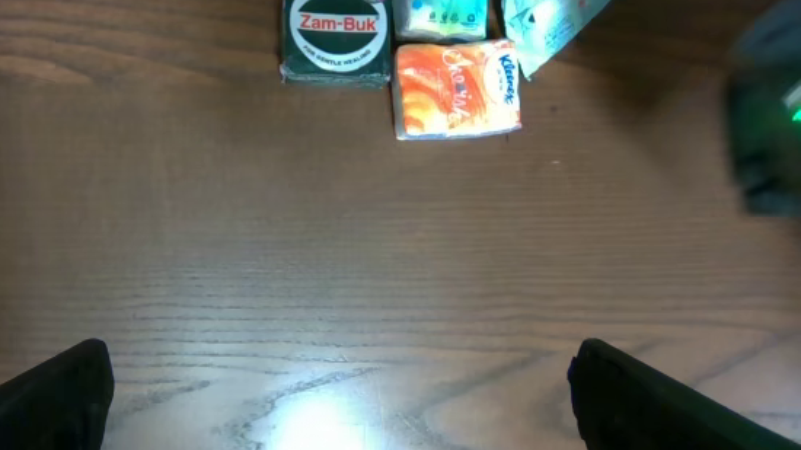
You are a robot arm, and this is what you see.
40 cm forward along the gripper axis — would that still leave it short of the green Zam-Buk tin at (337, 9)? Write 1 for yes and 0 for no. -> 0
To aim straight at the green Zam-Buk tin at (337, 9), how far up or down in the gripper frame should the gripper travel (cm)? A rough figure will do. -> up 5
